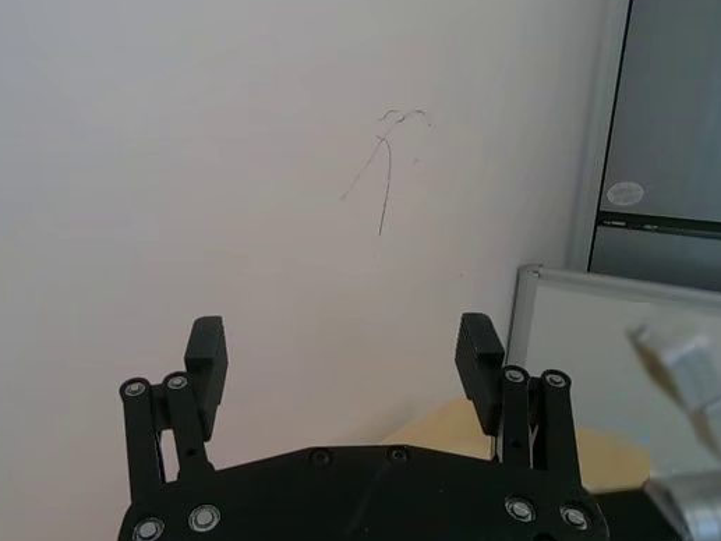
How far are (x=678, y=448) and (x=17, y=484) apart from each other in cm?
92.3

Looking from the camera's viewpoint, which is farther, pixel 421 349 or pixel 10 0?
pixel 421 349

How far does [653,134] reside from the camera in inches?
46.13

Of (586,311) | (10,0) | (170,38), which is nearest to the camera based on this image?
(10,0)

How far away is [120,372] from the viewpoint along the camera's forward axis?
15.72 inches

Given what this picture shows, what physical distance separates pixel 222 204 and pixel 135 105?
10.5 cm

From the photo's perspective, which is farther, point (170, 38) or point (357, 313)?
point (357, 313)

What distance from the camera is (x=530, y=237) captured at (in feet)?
3.336

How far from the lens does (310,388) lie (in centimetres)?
58.6

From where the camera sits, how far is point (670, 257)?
118.8 centimetres

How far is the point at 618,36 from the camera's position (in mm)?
1146

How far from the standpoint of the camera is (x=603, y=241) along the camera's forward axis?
1.248 m

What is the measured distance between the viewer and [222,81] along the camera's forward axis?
423 mm

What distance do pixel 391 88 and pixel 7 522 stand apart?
51.5cm

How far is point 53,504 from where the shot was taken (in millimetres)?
367

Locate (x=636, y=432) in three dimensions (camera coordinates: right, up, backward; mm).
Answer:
(458, -270, -920)

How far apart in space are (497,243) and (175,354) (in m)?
0.604

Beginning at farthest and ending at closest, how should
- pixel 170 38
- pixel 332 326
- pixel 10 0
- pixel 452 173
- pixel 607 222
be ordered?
pixel 607 222 > pixel 452 173 > pixel 332 326 > pixel 170 38 > pixel 10 0

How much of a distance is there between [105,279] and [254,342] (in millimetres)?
163

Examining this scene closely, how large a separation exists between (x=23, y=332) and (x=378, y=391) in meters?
0.449

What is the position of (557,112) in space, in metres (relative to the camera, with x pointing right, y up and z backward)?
(0.351, 0.283, -1.002)

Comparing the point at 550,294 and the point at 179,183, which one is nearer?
the point at 179,183

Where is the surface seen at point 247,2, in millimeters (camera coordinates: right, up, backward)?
(-88, 209, -426)
